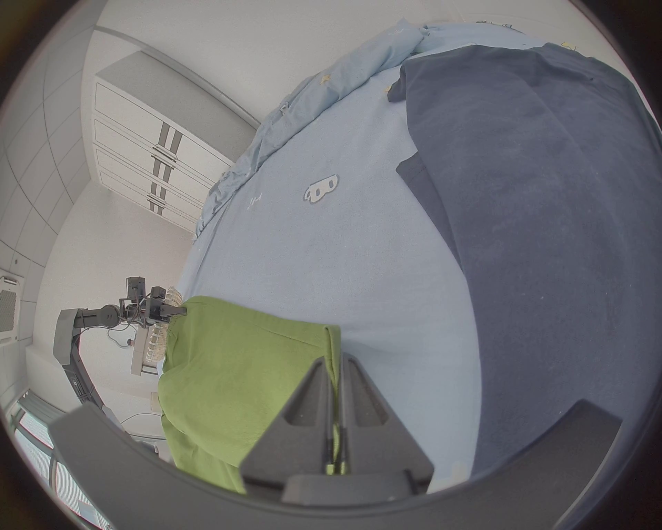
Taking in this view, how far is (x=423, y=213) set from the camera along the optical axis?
0.105m

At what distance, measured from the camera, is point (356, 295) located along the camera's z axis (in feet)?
0.374

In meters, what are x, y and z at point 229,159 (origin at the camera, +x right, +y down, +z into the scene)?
(-0.732, -0.769, 1.083)

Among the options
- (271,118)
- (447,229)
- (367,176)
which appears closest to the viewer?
(447,229)

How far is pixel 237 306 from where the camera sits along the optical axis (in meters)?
0.191

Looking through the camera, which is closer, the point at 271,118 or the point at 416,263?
the point at 416,263

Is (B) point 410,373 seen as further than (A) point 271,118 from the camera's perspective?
No

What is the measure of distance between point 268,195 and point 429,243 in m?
0.302

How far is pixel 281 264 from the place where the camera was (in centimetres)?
18.7

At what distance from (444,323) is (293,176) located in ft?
0.921

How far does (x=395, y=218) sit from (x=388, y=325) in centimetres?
7.2

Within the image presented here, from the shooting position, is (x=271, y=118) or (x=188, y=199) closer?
(x=271, y=118)

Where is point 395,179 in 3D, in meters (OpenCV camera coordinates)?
(0.053, -0.069, 0.130)

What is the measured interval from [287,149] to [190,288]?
0.546 meters

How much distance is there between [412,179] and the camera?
0.388ft

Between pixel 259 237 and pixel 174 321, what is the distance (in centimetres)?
25.2

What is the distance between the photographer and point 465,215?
7.9cm

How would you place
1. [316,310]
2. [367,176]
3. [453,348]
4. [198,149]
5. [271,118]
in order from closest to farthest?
[453,348], [316,310], [367,176], [271,118], [198,149]

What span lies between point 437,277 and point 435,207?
0.046 m

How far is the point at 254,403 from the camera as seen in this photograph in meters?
0.113

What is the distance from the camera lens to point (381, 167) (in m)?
0.146

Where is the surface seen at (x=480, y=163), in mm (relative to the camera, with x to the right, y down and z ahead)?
(91, -61, 78)

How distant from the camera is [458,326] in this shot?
0.070 metres
